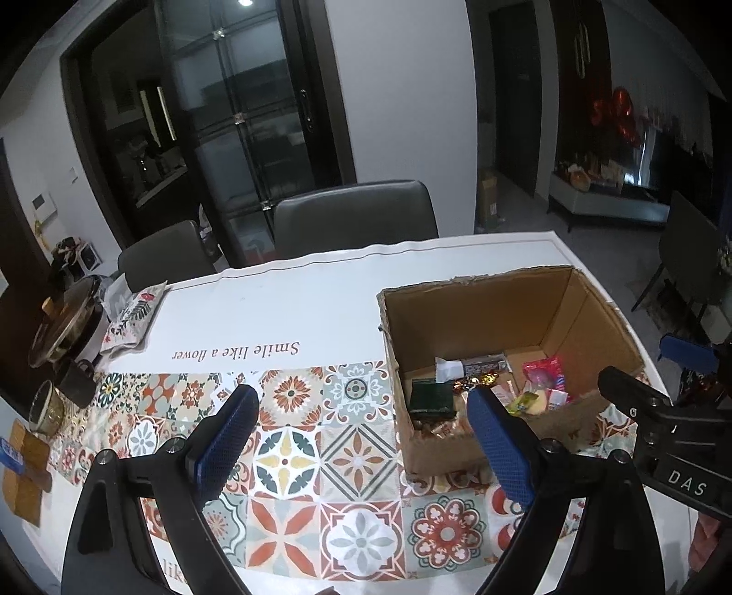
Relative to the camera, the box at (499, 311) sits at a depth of 29.3 centimeters.
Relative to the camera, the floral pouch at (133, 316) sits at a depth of 48.8 centimeters.
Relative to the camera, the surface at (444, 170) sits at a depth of 119.3 centimeters.
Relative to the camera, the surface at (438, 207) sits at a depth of 133.7 centimeters.
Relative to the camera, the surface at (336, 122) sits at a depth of 102.1 centimeters.
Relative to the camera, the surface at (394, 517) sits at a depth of 24.3 centimeters.
